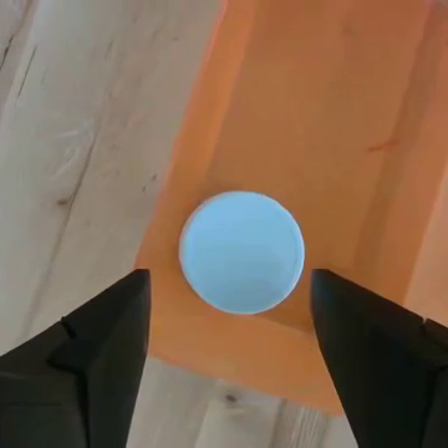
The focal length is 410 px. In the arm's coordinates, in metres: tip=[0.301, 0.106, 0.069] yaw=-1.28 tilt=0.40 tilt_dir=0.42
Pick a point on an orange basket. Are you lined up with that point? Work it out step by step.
Orange basket: pixel (354, 137)
Going straight down, the gripper lands at: (239, 287)
Offset right in the image ≈ 0.057 m
Offset up in the image ≈ 0.062 m
Image right, in the arm's axes = (cos(yaw), sin(yaw)) = (cos(-1.28), sin(-1.28)) = (0.287, -0.958)
Image up, in the arm's axes = (-sin(yaw), cos(yaw)) = (0.958, 0.287)
Move = offset right · image right + offset up · image up = 0.057 · (0.287, -0.958) + 0.062 · (0.958, 0.287) = (0.076, -0.037) m
Target = tip + move = (0.301, 0.106) + (0.076, -0.037) = (0.377, 0.069) m
Length of the move = √(0.076² + (-0.037)²) = 0.085 m
Lined up (within 0.02 m)? 0.085 ≥ 0.02, so no
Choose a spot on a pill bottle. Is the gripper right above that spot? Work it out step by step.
Pill bottle: pixel (242, 252)
Going straight down, the gripper lands at: (239, 287)
Offset right in the image ≈ 0.001 m
Offset up in the image ≈ 0.011 m
Image right, in the arm's axes = (cos(yaw), sin(yaw)) = (cos(-1.28), sin(-1.28)) = (0.287, -0.958)
Image up, in the arm's axes = (-sin(yaw), cos(yaw)) = (0.958, 0.287)
Move = offset right · image right + offset up · image up = 0.001 · (0.287, -0.958) + 0.011 · (0.958, 0.287) = (0.011, 0.002) m
Target = tip + move = (0.301, 0.106) + (0.011, 0.002) = (0.312, 0.108) m
Length of the move = √(0.011² + 0.002²) = 0.011 m
Lined up (within 0.02 m)? 0.011 < 0.02, so yes
